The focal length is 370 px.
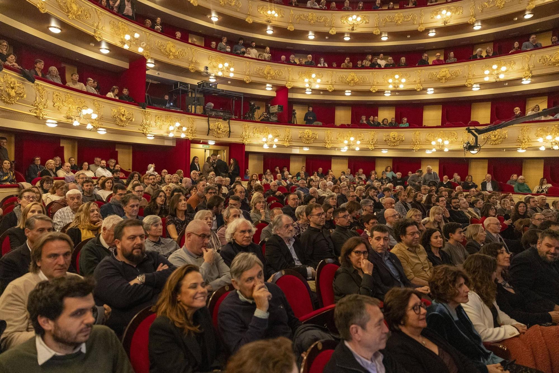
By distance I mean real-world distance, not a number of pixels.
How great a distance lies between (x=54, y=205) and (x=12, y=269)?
107 inches

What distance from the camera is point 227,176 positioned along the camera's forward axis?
11992 millimetres

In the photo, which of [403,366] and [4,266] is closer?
[403,366]

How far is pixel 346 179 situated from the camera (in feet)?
39.5

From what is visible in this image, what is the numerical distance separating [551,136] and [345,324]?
48.6 ft

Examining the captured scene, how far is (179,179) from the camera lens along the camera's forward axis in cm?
936

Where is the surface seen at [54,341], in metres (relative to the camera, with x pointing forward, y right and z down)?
(1.49, -0.91, 0.63)

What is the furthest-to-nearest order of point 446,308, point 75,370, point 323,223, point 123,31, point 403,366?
point 123,31 → point 323,223 → point 446,308 → point 403,366 → point 75,370

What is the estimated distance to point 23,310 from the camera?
1923 mm

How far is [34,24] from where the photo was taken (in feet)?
31.6

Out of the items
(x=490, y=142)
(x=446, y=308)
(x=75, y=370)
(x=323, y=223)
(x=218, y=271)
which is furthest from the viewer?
(x=490, y=142)

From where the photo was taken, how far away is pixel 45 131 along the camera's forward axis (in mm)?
9453

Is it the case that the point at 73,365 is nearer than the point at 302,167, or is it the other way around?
the point at 73,365

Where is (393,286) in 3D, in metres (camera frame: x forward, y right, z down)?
(3.21, 1.00, 0.87)

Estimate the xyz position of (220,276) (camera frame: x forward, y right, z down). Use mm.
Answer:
(2926, -472, 714)

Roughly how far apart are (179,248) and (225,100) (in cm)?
1455

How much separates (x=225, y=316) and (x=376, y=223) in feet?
9.28

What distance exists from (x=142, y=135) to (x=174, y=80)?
323 centimetres

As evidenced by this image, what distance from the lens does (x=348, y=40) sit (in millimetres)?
18047

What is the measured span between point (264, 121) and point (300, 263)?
1292 centimetres

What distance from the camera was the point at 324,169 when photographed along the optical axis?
1838cm

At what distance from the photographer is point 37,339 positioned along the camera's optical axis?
149cm

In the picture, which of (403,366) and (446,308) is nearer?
(403,366)
